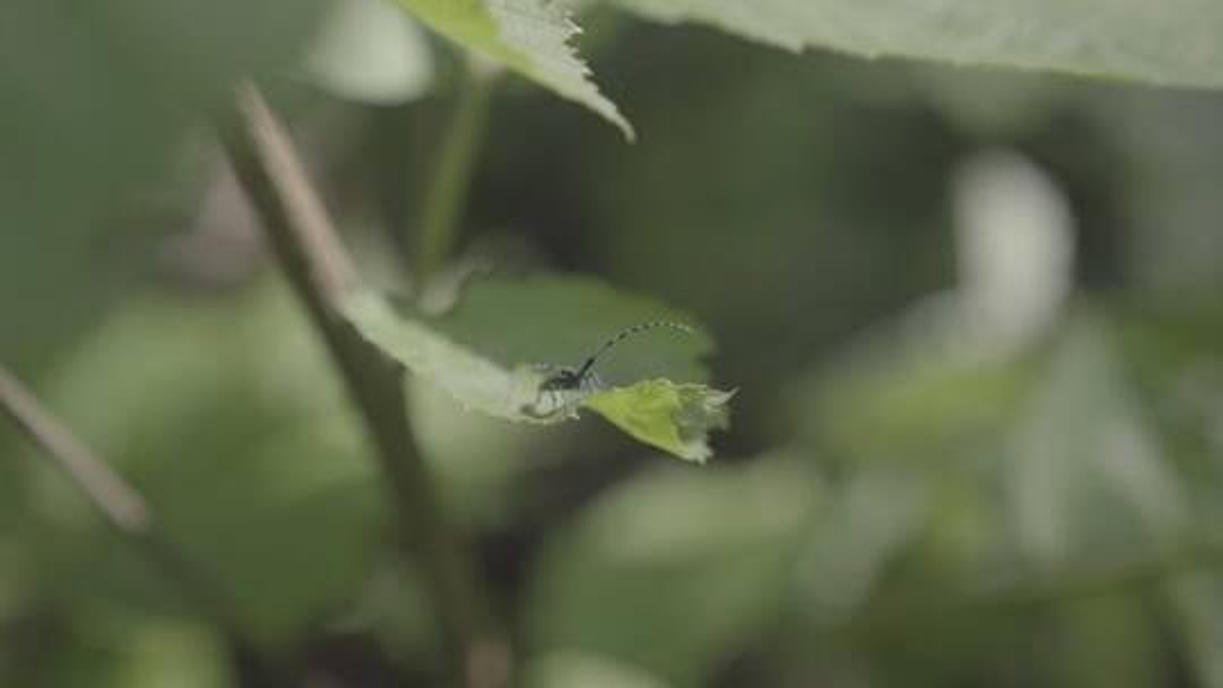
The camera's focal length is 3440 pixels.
**i need the depth for the green plant stalk located at <451, 175>**
~55.9 centimetres

**How far is the green leaf located at <553, 336> from me, looking through this camera?**
~48.9 centimetres

**Can you estimate how far the green plant stalk located at <451, 175> is from the insect located at <585, 372>?**
~9.2 centimetres

**Given the point at <1061, 548> and the insect located at <585, 372>, return the one closer to the camera.**
The insect located at <585, 372>

**the depth at the point at <395, 37>?**
~55.0 centimetres

**Find out if the point at <897, 388> is farther than 200 centimetres from the camera
Reply YES or NO.**
NO

